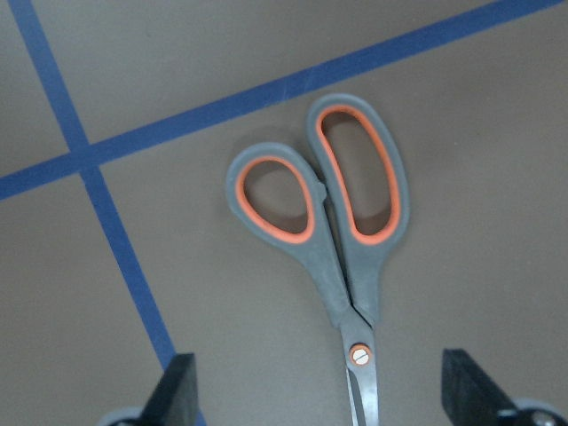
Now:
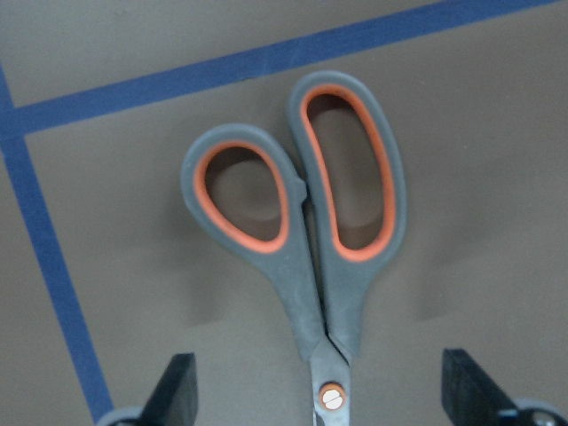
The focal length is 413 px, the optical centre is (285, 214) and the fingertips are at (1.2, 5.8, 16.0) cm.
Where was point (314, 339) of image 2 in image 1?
[342, 309]
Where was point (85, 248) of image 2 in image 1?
[153, 251]
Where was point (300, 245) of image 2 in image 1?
[324, 235]
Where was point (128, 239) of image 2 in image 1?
[186, 241]
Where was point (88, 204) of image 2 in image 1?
[153, 216]
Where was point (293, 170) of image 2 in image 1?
[314, 176]
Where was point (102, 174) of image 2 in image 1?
[162, 191]
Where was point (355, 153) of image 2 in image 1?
[363, 157]
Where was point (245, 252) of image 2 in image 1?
[280, 244]
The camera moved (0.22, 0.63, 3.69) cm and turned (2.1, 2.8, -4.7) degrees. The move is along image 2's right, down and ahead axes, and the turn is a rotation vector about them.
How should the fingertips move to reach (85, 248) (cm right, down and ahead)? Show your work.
Match in image 1: (153, 251)
Lens distortion: small
Corrected for the turn = (153, 251) rotated by (-2.1, -2.8, 4.7) degrees = (127, 255)
Parallax in x = 127 - 85 = 42 px
Pixels from centre = 127 - 285 = -158 px
Depth = (focal length * move right - pixels from centre * move ahead) / parallax = (413 * 0.22 - (-158) * 3.69) / 42 = (90.86 - (-583.02)) / 42 = 673.88 / 42 = 16.0 cm
Right of the camera = (x - centre x) * depth / focal length = (85 - 285) * 16.0 / 413 = -7.7 cm
Down from the camera = (y - centre y) * depth / focal length = (248 - 214) * 16.0 / 413 = 1.3 cm
From the fingertips = (right, down, depth) - fingertips = (-7.7, 1.3, 16.0) - (1.2, 5.8, 16.0) = (-8.9, -4.5, 0.0) cm
Between the fingers? no
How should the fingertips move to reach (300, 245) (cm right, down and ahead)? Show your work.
Match in image 1: (324, 235)
Lens distortion: small
Corrected for the turn = (324, 235) rotated by (-2.1, -2.8, 4.7) degrees = (301, 252)
Parallax in y = 252 - 245 = 7 px, too small to triangulate
Depth by eye ~ 14.9 cm
Right of the camera = (x - centre x) * depth / focal length = (300 - 285) * 14.9 / 413 = 0.5 cm
Down from the camera = (y - centre y) * depth / focal length = (245 - 214) * 14.9 / 413 = 1.1 cm
From the fingertips = (right, down, depth) - fingertips = (0.5, 1.1, 14.9) - (1.2, 5.8, 16.0) = (-0.7, -4.7, -1.1) cm
Between the fingers? no
